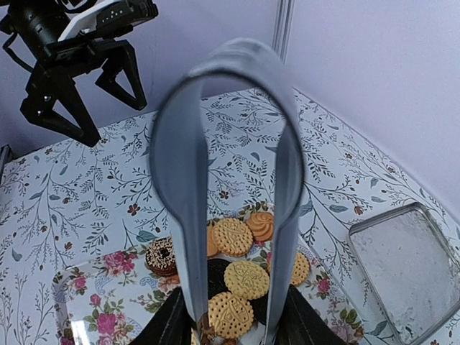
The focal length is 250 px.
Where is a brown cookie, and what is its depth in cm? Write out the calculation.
Pixel: (259, 222)
Endpoints: (259, 212), (259, 241)
Apparent size = 241 - 212 = 29 px
Actual size ≈ 3.6 cm
Depth = focal length × actual size / apparent size = 250 × 3.6 / 29 = 31.0 cm
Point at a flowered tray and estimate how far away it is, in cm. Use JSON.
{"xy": [108, 296], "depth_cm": 22.1}
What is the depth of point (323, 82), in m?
0.544
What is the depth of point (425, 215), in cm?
31.8
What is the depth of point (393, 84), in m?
0.386
